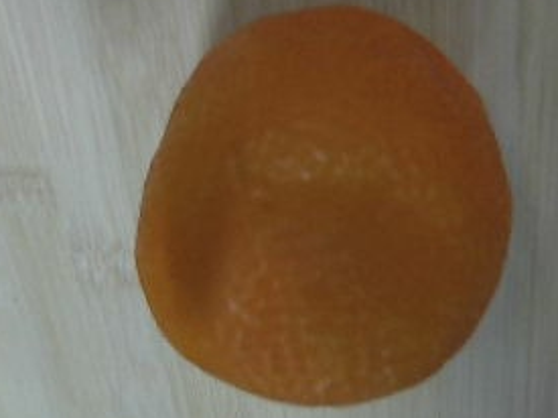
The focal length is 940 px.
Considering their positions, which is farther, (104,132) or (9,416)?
(9,416)

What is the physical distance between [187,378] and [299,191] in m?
0.133

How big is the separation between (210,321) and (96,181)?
83 millimetres

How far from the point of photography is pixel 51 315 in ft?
0.868

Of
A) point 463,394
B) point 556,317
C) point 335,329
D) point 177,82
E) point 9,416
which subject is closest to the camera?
point 335,329

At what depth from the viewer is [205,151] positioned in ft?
0.527

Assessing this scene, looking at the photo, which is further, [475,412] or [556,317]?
[475,412]

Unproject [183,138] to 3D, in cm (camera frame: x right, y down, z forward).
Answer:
(-1.7, -1.2, 16.6)

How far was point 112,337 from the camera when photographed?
0.878ft

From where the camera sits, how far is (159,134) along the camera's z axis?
22.5 centimetres

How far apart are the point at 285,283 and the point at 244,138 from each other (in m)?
0.025

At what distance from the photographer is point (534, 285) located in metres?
0.242

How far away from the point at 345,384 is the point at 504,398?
11.7cm

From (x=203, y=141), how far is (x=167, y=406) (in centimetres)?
13.9

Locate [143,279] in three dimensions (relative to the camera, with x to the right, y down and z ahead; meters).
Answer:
(-0.025, 0.013, 0.176)

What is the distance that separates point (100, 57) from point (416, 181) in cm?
9.1

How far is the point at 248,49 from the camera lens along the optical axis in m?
0.173

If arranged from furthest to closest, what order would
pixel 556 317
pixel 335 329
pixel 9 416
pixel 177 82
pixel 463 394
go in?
1. pixel 9 416
2. pixel 463 394
3. pixel 556 317
4. pixel 177 82
5. pixel 335 329

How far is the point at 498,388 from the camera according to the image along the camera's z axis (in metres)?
0.266

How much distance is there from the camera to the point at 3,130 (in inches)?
9.04

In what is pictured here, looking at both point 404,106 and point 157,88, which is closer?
point 404,106

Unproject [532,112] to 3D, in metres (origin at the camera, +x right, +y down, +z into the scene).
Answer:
(0.058, -0.022, 0.212)

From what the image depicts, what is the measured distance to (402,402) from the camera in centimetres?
27.2
